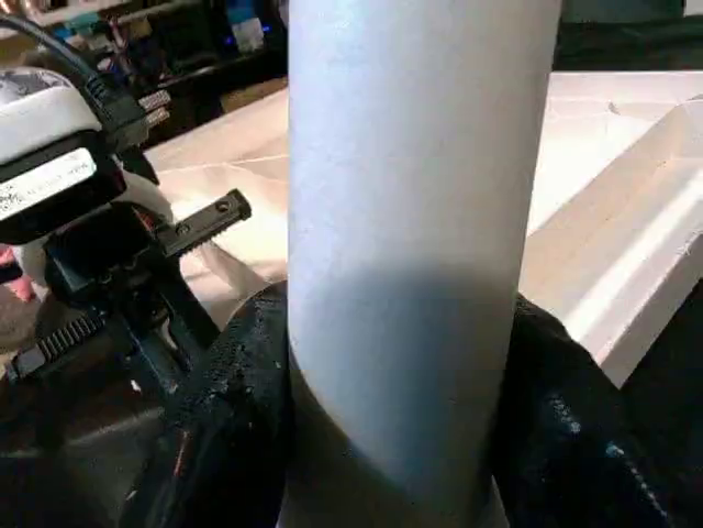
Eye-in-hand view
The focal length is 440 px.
What's the camera's distance to point x=484, y=227 in centimeters? Answer in JSON. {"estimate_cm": 6.6}
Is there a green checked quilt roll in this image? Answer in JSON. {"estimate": false}
Do you see a tube anywhere? Answer in JSON. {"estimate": true}
How far away does point x=303, y=172 sit from the point where this was shot in centimeters? Answer in JSON. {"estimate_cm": 6.9}
